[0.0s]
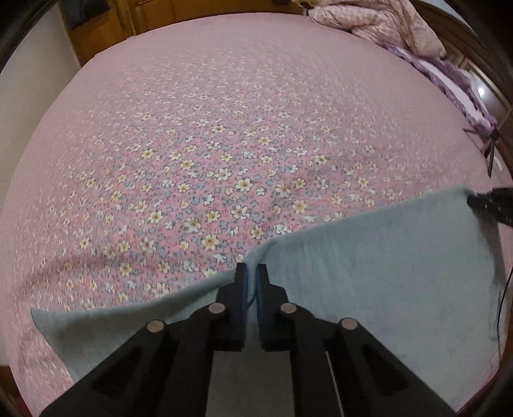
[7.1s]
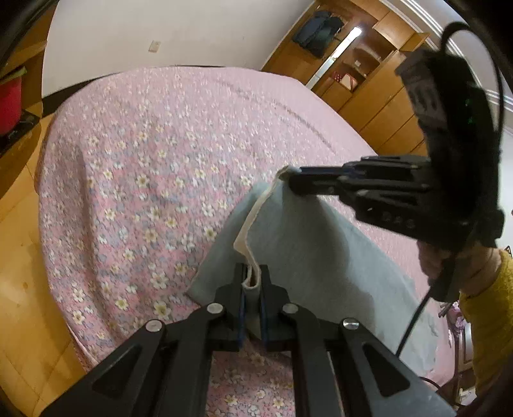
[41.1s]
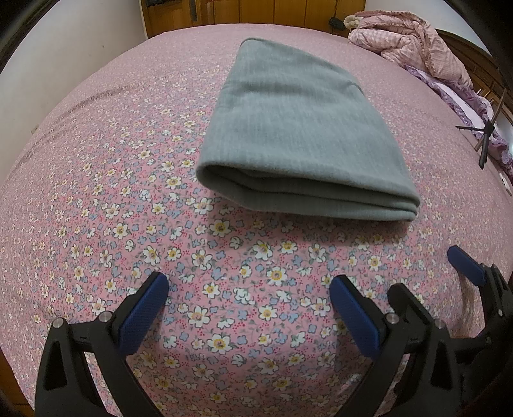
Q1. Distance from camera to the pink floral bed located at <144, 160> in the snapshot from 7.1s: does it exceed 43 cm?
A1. No.

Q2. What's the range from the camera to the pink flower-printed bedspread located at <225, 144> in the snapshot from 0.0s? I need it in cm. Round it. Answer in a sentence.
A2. The pink flower-printed bedspread located at <225, 144> in the snapshot from 0.0s sits 20 cm from the camera.

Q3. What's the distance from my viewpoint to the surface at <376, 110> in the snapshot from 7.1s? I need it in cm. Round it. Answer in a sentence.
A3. The camera's distance to the surface at <376, 110> in the snapshot from 7.1s comes out to 215 cm.

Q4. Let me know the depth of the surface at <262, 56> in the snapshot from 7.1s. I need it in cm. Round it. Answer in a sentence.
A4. From the look of it, the surface at <262, 56> in the snapshot from 7.1s is 231 cm from the camera.

